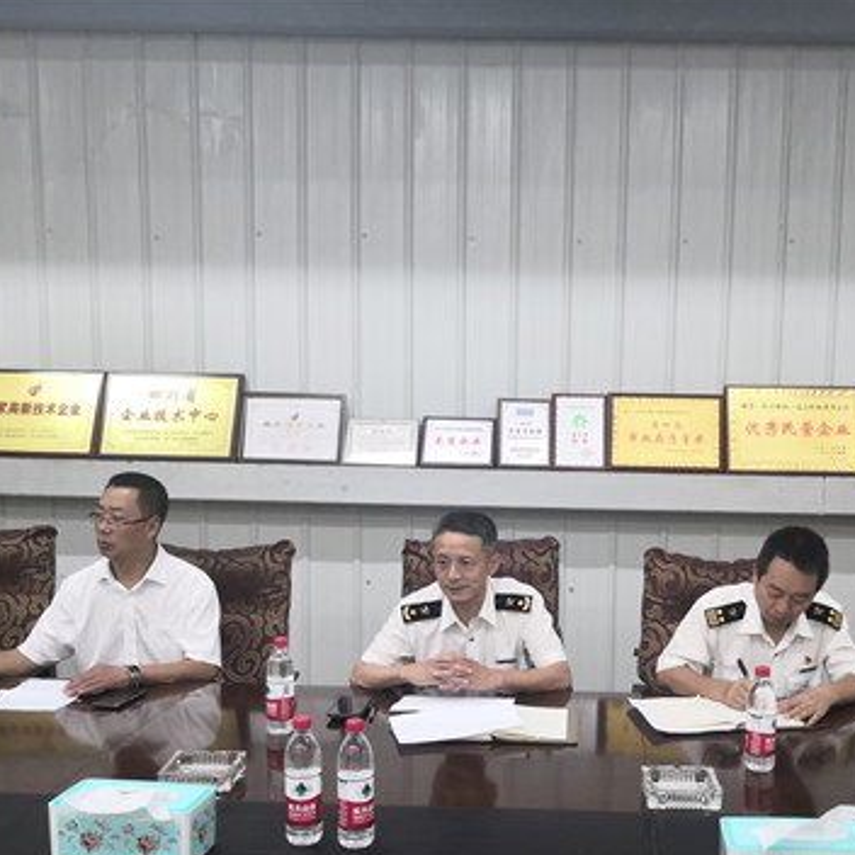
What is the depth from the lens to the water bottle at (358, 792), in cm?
209.2
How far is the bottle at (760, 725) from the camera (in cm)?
254.7
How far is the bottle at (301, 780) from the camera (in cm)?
203.1
